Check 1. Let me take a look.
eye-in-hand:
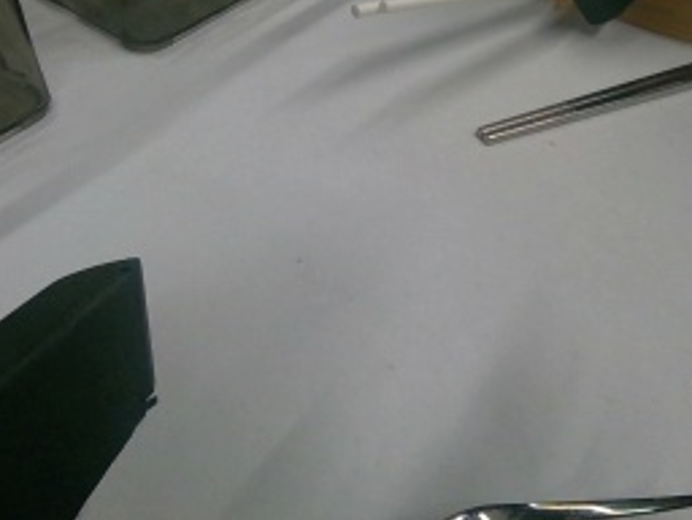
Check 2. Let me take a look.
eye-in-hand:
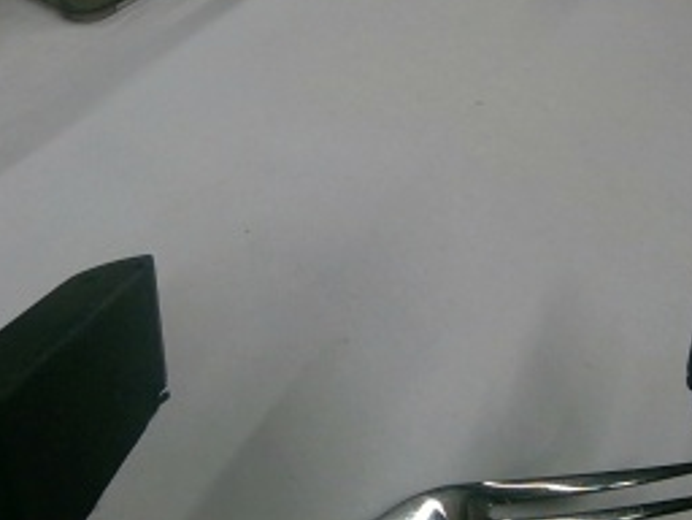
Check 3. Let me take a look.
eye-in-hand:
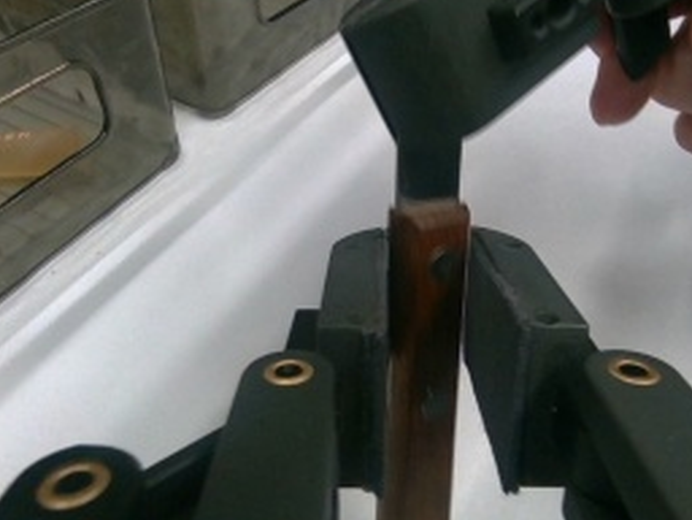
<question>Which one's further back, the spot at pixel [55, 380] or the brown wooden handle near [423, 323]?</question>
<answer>The spot at pixel [55, 380]</answer>
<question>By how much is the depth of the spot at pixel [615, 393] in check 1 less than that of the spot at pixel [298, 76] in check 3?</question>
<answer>14.6 cm</answer>
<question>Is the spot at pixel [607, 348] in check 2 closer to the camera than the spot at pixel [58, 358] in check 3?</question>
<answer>Yes</answer>
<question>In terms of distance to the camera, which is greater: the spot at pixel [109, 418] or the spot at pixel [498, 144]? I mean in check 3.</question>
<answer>The spot at pixel [498, 144]</answer>
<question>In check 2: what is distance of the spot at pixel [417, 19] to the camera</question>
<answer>~21.1 cm</answer>
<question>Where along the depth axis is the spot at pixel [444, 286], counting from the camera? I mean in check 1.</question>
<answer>~16.2 cm</answer>
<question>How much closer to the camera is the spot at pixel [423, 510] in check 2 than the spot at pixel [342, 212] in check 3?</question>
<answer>11.9 cm</answer>
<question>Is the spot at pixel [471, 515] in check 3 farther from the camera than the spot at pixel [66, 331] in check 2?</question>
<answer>Yes</answer>
